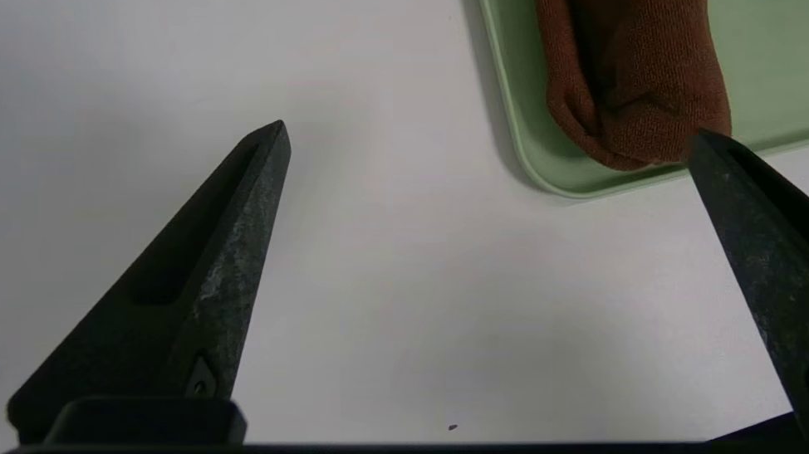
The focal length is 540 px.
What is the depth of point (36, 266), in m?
0.244
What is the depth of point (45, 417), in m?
0.061
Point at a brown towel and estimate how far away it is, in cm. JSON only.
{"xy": [635, 91], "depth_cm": 23.5}
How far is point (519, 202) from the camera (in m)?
0.280
